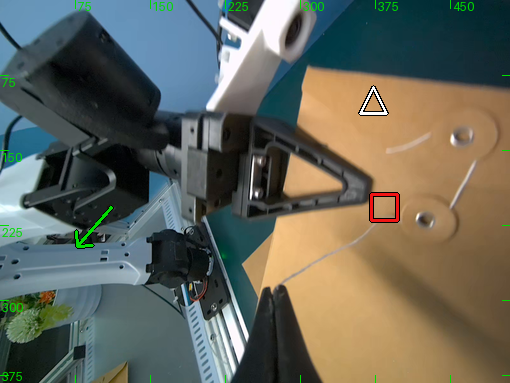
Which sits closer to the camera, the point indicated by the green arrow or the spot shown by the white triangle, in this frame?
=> the spot shown by the white triangle
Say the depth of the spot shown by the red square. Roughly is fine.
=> 116 mm
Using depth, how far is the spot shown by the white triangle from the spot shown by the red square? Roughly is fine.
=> 55 mm
